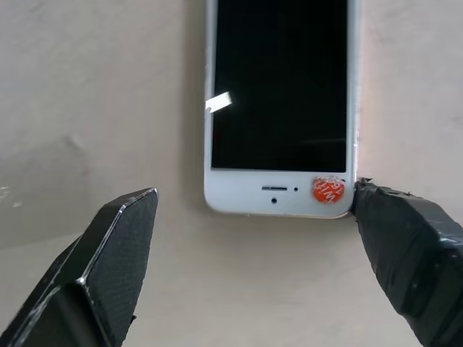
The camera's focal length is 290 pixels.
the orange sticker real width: 1.1 cm
